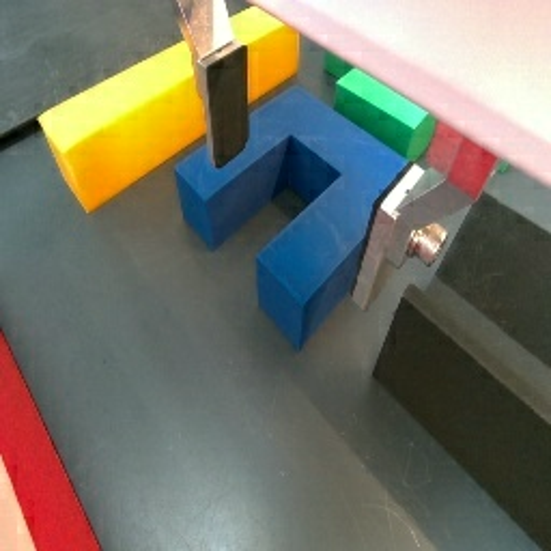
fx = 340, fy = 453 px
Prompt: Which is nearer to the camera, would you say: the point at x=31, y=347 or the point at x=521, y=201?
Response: Should be the point at x=31, y=347.

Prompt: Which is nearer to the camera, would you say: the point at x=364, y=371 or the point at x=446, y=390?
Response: Should be the point at x=446, y=390.

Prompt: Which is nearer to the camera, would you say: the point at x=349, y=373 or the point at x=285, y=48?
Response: Should be the point at x=349, y=373.

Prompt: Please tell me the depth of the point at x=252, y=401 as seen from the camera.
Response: Maybe 6.1 inches.

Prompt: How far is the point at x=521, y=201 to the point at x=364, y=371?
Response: Just about 6.0 inches.

